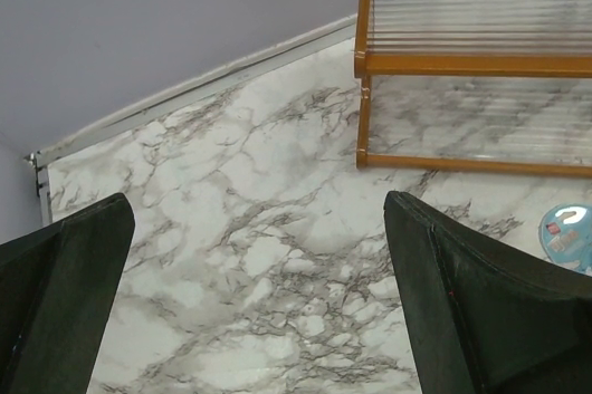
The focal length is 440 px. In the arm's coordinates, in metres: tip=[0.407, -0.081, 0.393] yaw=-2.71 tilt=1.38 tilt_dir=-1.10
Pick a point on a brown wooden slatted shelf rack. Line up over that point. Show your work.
Brown wooden slatted shelf rack: pixel (375, 58)
Going straight down, the gripper lands at: (336, 328)
Error right in the picture ≈ 0.066 m
Error up in the picture ≈ 0.224 m
Picture right, in the arm's axes = (cos(yaw), sin(yaw)) = (cos(-2.71), sin(-2.71)) = (-0.908, -0.418)
Picture up, in the arm's axes = (-sin(yaw), cos(yaw)) = (0.418, -0.908)
Move = error right × picture right + error up × picture up = 0.066 × (-0.908, -0.418) + 0.224 × (0.418, -0.908) = (0.034, -0.231) m
New position = tip + move = (0.407, -0.081) + (0.034, -0.231) = (0.441, -0.312) m
Length of the move = √(0.034² + (-0.231)²) = 0.233 m
Already lined up (within 0.02 m)? 0.233 ≥ 0.02, so no
